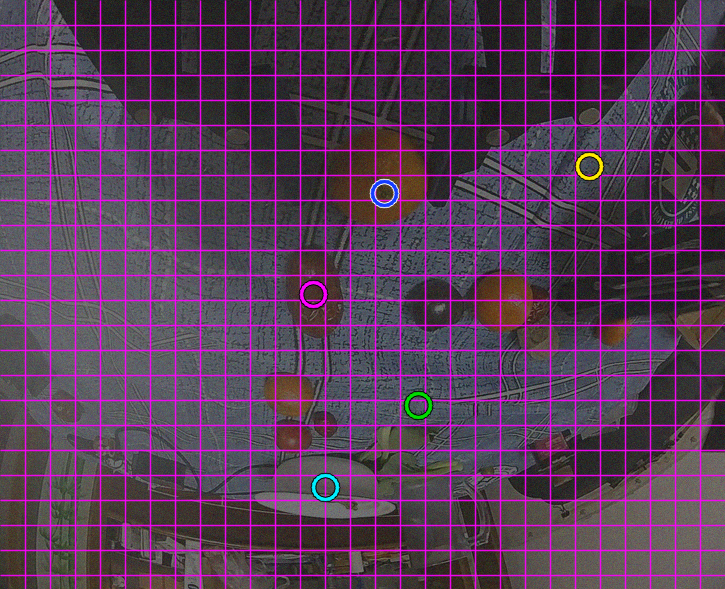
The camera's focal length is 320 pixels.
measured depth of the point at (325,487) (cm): 25.9
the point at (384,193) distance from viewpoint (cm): 10.0
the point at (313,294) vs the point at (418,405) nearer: point at (313,294)
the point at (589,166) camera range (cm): 12.6
